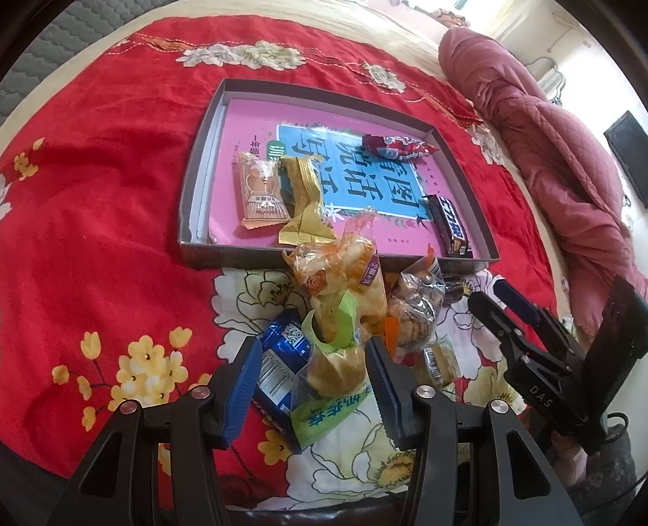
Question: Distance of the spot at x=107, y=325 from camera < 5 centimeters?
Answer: no

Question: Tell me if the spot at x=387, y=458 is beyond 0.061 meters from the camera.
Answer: yes

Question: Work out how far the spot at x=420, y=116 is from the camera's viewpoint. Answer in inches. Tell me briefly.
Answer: From where the picture was taken, the spot at x=420, y=116 is about 15 inches away.

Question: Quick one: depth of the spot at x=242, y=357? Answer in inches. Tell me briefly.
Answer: The spot at x=242, y=357 lies at roughly 4 inches from the camera.

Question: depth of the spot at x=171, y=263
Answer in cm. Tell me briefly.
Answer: The spot at x=171, y=263 is at a depth of 15 centimeters.

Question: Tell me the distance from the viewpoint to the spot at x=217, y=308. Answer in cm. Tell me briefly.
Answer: In this image, the depth of the spot at x=217, y=308 is roughly 15 centimeters.

